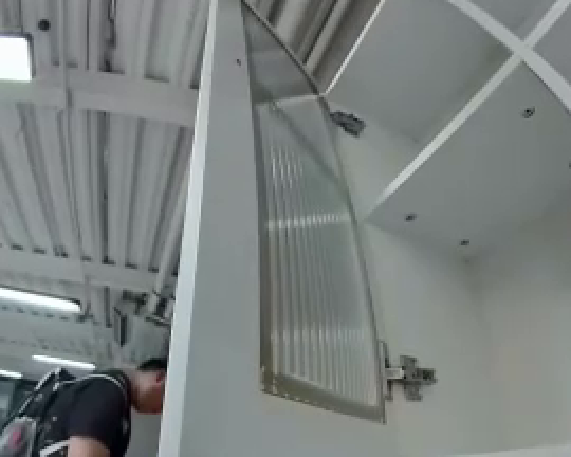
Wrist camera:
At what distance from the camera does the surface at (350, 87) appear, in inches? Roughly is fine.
25 in
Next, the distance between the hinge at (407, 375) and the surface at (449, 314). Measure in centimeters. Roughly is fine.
15 cm
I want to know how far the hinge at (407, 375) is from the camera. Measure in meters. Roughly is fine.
0.33 m
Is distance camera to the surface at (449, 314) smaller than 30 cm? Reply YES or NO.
NO
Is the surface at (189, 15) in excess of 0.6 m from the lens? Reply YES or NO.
YES
